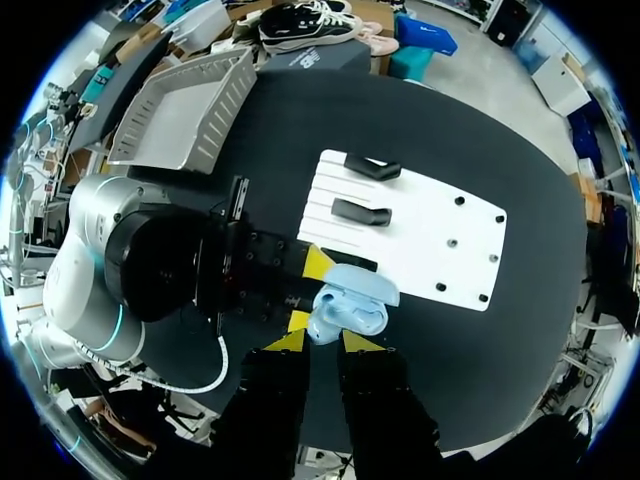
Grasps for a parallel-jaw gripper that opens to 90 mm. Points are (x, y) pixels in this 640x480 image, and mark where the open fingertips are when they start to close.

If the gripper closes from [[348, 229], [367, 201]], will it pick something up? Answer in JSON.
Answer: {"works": true}

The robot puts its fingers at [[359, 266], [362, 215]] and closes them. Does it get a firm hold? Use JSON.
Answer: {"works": false, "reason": "finger_hits_object"}

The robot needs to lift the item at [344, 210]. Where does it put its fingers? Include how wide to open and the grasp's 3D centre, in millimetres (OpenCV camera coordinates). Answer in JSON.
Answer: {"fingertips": [[355, 231], [363, 199]], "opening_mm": 42, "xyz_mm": [43, -44, 254]}

